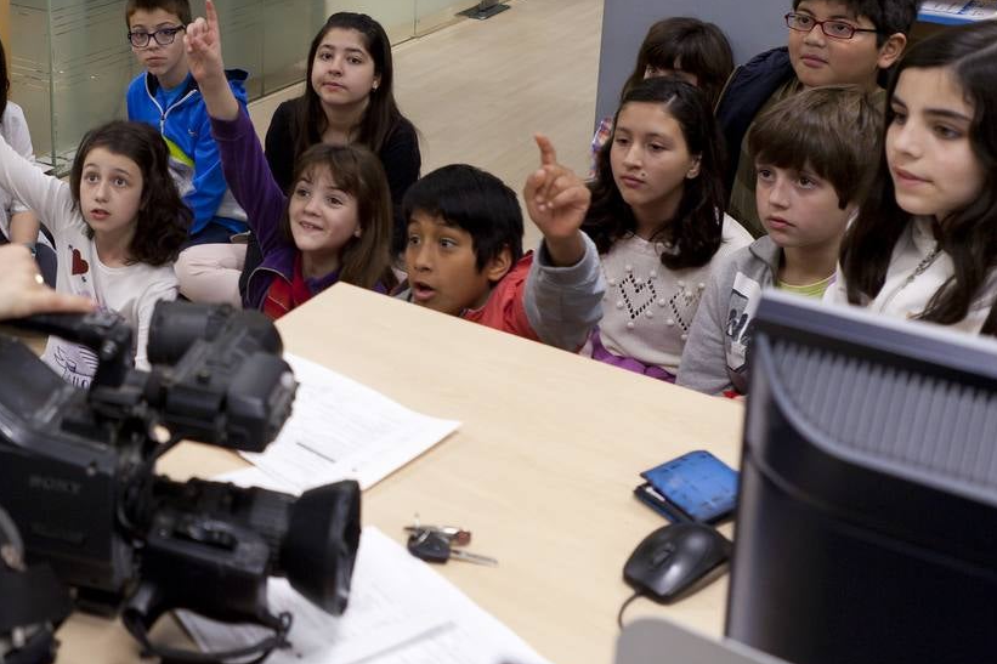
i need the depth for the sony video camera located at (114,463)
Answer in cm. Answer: 132.7 cm.
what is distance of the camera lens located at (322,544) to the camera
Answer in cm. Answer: 139.0 cm.
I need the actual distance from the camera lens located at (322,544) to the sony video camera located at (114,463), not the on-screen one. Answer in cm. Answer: 16.8 cm.
